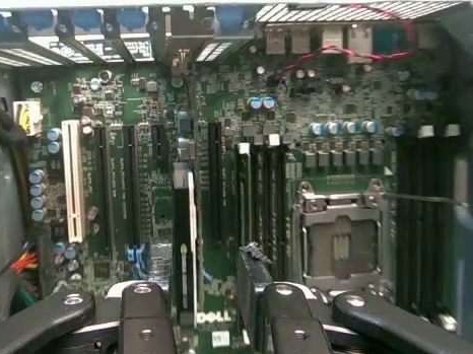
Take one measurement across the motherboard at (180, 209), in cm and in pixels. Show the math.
True size ≈ 26.9 cm
Opposite edges: (40, 232), (397, 174)
Size in pixels = √((397 − 40)² + (232 − 174)²) = 362 px
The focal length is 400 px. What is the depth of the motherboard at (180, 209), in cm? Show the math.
Distance = focal length × true size ÷ size in pixels = 400 × 26.9 ÷ 362 = 29.7 cm
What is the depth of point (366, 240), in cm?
30.6
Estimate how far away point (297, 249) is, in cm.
30.2
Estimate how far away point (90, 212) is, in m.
0.288
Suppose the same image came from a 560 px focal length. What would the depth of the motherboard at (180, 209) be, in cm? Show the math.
Distance = focal length × true size ÷ size in pixels = 560 × 26.9 ÷ 362 = 41.6 cm
